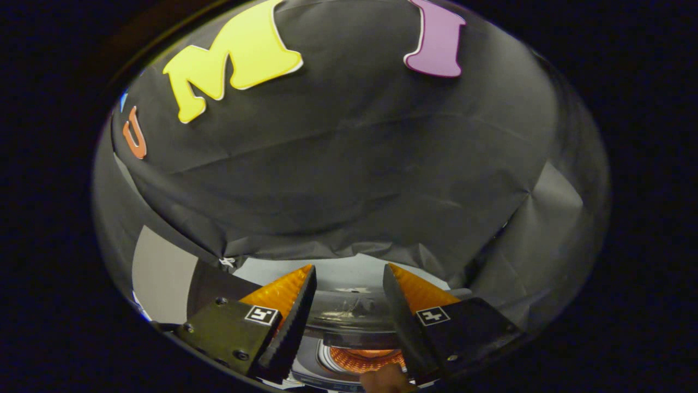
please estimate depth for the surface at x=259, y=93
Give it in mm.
236 millimeters
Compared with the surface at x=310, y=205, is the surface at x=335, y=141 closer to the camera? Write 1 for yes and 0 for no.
1
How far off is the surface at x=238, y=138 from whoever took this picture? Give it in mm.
328 millimeters
